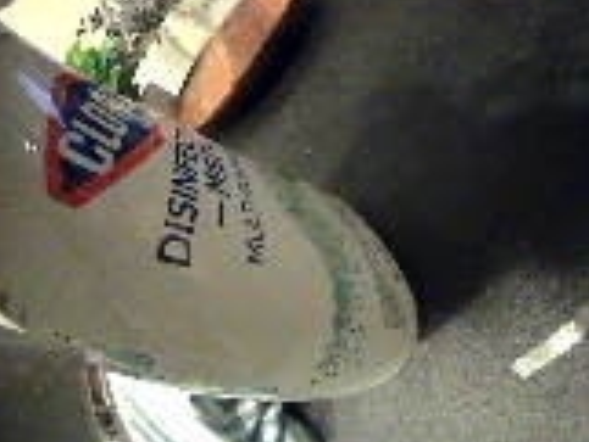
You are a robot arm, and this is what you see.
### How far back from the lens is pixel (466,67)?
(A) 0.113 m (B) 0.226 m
(A)

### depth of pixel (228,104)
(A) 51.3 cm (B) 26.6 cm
(B)

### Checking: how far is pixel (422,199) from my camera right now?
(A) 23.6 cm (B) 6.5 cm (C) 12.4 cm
(C)

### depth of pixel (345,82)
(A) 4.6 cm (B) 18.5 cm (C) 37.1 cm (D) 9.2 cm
(B)

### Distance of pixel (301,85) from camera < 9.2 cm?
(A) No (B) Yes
(A)

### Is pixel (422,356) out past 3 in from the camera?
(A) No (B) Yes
(B)

